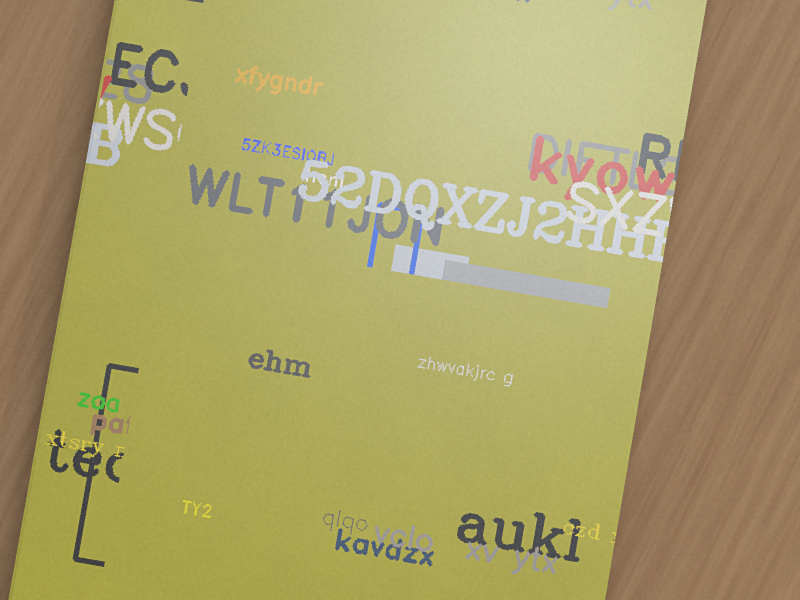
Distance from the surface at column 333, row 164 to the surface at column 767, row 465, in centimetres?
15.3
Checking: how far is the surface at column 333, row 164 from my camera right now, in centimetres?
65.7
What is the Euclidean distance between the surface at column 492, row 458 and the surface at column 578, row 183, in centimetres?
8.1
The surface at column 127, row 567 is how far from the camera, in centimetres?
65.4
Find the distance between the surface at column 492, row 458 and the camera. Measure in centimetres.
65.5
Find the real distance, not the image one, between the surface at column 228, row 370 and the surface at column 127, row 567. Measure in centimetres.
6.2
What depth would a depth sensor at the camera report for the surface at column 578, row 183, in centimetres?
65.7
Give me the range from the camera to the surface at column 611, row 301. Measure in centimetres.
65.6
